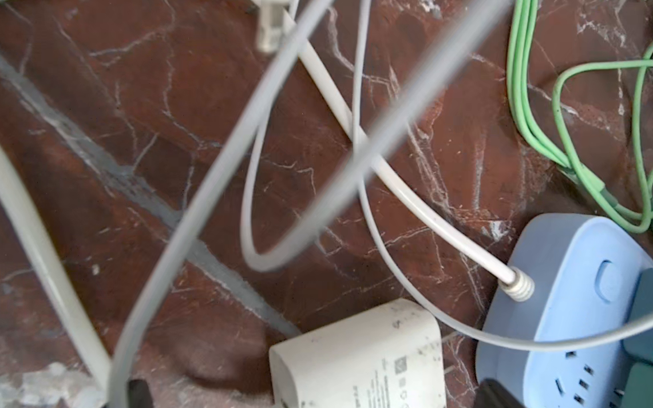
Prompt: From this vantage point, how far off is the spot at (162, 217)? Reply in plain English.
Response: The spot at (162, 217) is at a depth of 13.0 centimetres.

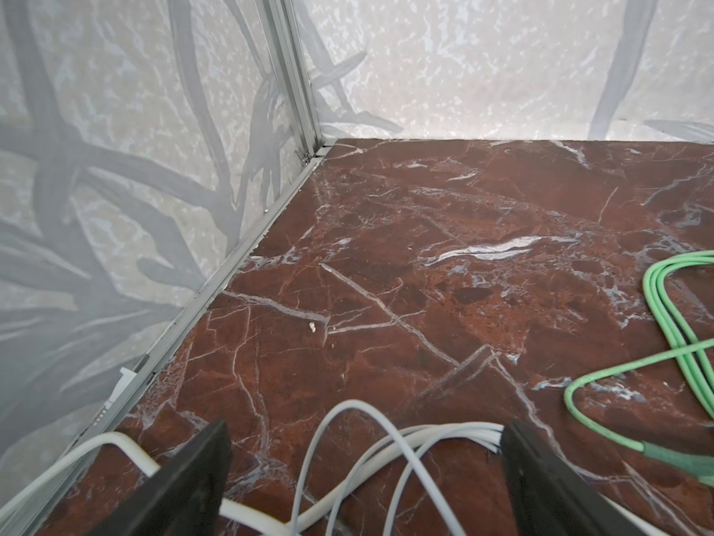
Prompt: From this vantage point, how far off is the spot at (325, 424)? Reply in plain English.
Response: The spot at (325, 424) is at a depth of 18.0 centimetres.

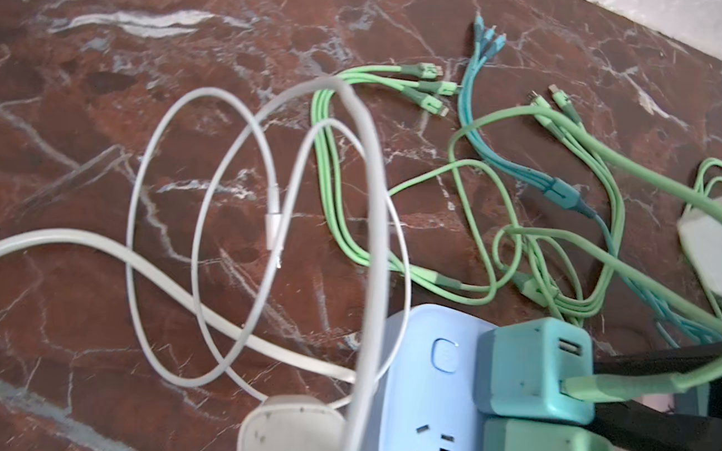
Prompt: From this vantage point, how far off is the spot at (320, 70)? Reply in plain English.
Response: The spot at (320, 70) is at a depth of 28.0 centimetres.

